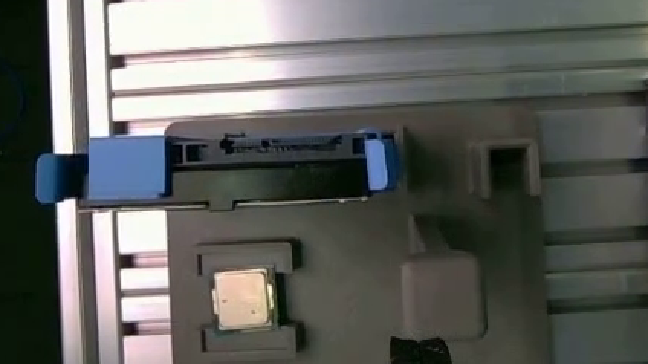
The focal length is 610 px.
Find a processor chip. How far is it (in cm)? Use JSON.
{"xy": [242, 289], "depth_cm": 33.5}
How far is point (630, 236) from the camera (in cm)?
35.3
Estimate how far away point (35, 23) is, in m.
1.175
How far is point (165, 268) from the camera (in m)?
0.356
